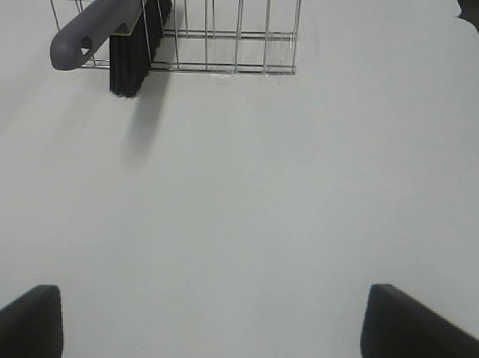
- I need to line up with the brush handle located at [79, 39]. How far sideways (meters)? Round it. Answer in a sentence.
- Taken left-right from the claw, the brush handle located at [79, 39] is located 0.11 meters to the left.
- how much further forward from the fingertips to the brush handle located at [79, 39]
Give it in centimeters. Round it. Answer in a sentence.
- Along the tool axis, the brush handle located at [79, 39] sits beyond the tool tip by 30 centimeters.
